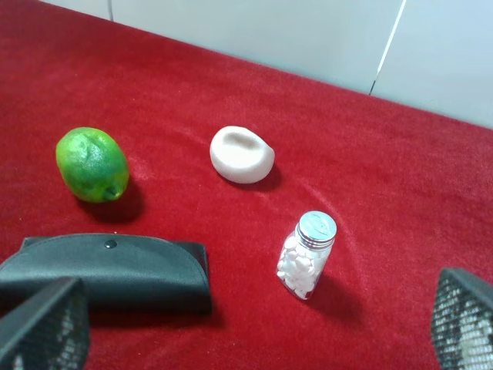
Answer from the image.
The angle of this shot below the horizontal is 47°.
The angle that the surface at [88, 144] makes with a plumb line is 87°.
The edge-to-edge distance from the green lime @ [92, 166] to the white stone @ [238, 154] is 9 cm.
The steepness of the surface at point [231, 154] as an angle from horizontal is 23°.
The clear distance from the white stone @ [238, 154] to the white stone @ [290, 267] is 11 cm.
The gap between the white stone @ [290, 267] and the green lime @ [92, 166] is 17 cm.
